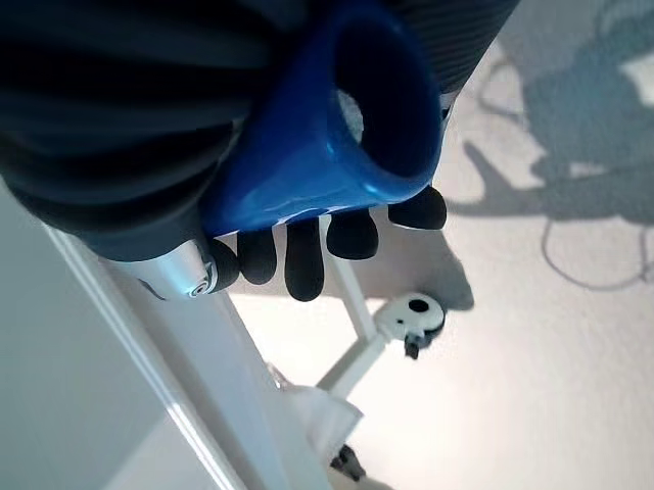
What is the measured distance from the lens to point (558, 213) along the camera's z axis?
0.486m

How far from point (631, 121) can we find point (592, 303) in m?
0.268

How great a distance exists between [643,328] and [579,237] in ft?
0.545

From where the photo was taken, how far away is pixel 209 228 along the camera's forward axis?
0.097 meters

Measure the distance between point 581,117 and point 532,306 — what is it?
0.992ft

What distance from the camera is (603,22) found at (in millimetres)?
370

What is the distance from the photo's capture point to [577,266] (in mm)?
499

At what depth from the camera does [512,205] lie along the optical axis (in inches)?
20.37

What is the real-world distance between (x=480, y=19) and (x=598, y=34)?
1.574 feet

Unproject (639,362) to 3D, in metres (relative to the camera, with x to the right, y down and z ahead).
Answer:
(0.514, 0.161, 0.500)

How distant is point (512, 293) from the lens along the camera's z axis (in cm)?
57.0

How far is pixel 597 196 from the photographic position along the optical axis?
44.9 cm

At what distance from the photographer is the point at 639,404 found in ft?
1.730

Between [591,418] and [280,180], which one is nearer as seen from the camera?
[280,180]

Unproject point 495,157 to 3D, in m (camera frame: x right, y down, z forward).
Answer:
(0.286, -0.160, 0.504)

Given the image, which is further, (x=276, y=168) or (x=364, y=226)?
(x=364, y=226)

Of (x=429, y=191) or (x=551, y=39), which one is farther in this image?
(x=551, y=39)
